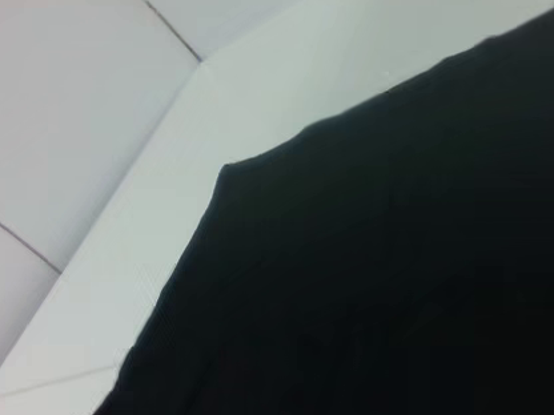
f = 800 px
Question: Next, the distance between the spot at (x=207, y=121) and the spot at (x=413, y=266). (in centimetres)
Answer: 53.7

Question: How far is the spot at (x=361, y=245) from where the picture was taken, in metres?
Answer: 0.525

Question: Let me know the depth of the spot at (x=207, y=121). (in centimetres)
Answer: 96.2

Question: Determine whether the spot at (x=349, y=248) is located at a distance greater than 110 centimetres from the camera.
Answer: no

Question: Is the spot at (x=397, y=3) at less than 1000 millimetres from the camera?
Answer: yes

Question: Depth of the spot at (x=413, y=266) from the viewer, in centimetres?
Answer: 46.8

